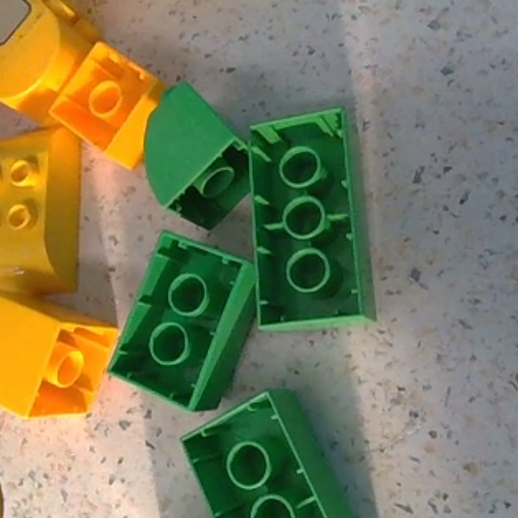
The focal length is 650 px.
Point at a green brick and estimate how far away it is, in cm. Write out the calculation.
Position in the image: (178, 348)
Edges: (160, 397), (217, 249)
Span in pixels = √((217 - 160)² + (397 - 249)²) = 159 px
Real span ≈ 4.8 cm
Distance = focal length · real span / span in pixels = 650 · 4.8 / 159 = 19.6 cm
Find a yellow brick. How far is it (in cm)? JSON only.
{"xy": [28, 175], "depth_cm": 22.4}
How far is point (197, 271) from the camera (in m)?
0.209
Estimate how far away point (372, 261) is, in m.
0.205
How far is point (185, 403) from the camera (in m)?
0.191
